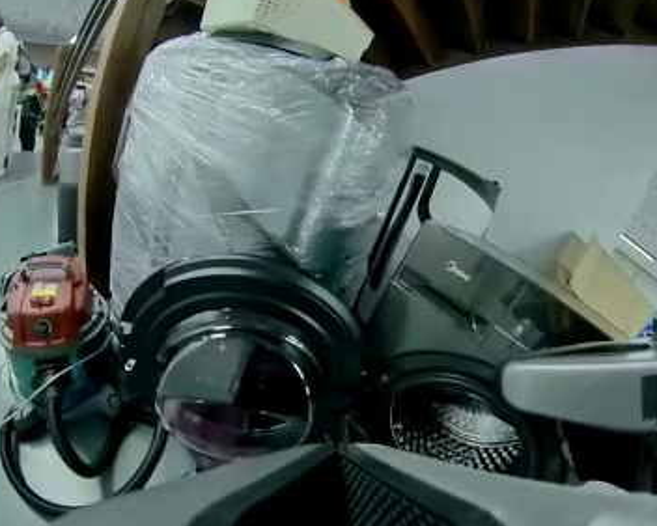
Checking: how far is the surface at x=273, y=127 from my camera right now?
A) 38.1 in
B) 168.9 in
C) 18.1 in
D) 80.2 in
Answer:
C
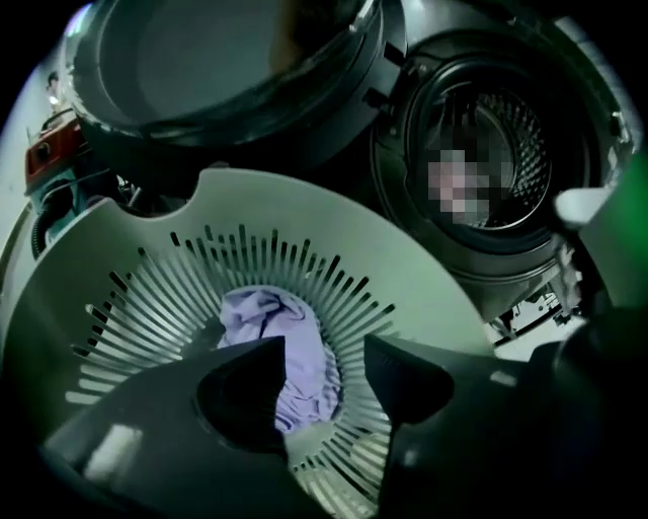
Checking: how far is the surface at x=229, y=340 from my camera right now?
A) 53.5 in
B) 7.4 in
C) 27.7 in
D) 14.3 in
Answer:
B
